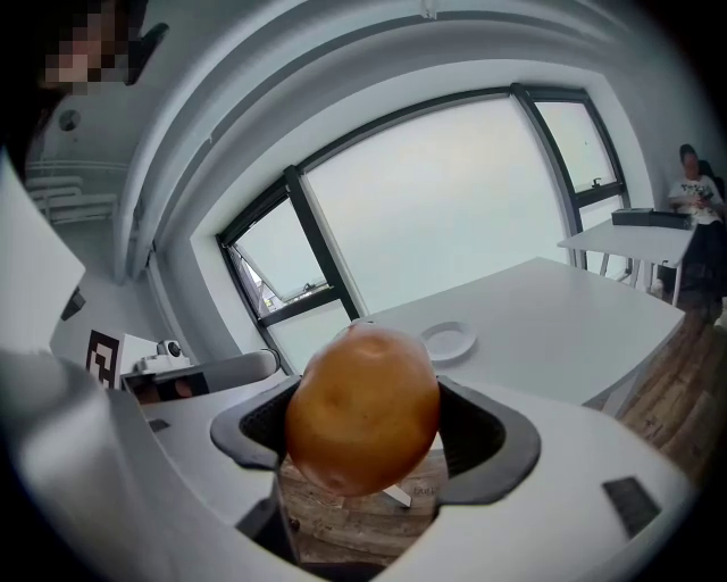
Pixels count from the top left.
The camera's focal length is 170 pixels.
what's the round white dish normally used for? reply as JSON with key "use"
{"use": "serving or holding food"}
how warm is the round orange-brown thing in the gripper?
Can't tell from a photo.
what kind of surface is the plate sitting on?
The plate is on a plain white table.
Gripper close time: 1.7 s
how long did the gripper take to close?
The gripper took 1.7 s to close.
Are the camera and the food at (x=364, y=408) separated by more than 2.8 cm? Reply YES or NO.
YES
